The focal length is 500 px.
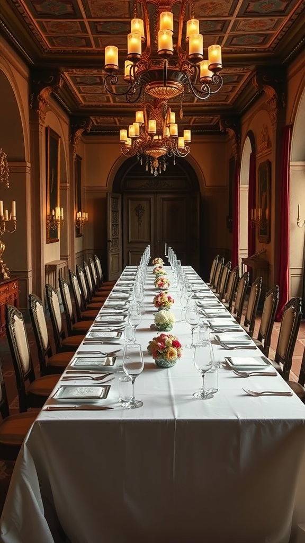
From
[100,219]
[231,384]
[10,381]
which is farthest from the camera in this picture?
[100,219]

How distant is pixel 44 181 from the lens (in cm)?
828

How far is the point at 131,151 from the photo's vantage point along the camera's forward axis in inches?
363

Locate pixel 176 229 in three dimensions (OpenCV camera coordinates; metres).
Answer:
(0.64, -1.15, 13.67)

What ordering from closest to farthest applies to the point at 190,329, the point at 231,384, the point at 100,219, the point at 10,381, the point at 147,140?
the point at 231,384
the point at 190,329
the point at 10,381
the point at 147,140
the point at 100,219

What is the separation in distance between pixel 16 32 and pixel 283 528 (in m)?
6.32

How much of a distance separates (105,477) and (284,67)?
7086 millimetres

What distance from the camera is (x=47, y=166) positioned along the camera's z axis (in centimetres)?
849

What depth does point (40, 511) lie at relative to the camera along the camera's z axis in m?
2.02

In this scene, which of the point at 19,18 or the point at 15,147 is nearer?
the point at 19,18

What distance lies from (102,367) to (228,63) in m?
6.02

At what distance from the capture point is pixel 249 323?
16.8 ft

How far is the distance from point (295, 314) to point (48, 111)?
23.1ft

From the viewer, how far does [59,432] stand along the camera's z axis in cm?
206

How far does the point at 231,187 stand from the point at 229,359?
32.0ft

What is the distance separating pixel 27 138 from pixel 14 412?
4844 mm

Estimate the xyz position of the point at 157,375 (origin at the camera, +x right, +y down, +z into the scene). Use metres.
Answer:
(0.03, 0.55, 2.66)

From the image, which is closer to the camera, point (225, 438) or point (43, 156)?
point (225, 438)

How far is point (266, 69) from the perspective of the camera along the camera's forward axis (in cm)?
754

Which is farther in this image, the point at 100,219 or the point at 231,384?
the point at 100,219

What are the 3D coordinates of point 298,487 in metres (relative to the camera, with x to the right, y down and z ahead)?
(0.60, 0.88, 2.04)

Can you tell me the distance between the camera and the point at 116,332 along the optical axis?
3641 millimetres

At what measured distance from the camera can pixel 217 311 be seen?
4566mm
